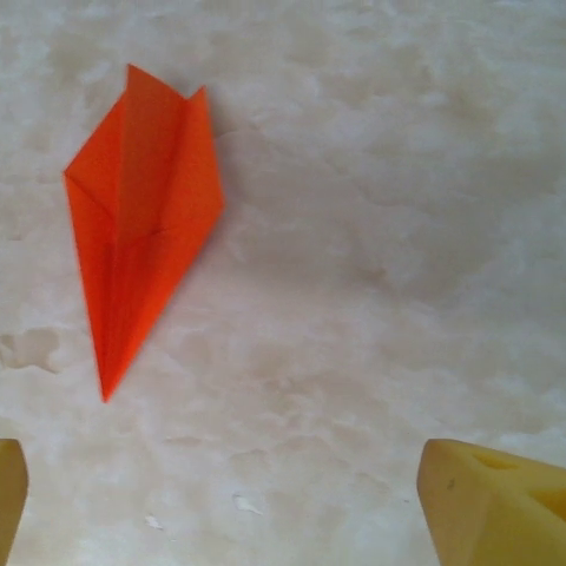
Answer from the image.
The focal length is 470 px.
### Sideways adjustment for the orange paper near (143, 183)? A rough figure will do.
5 cm to the left

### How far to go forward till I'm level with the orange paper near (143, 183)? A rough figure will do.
21 cm

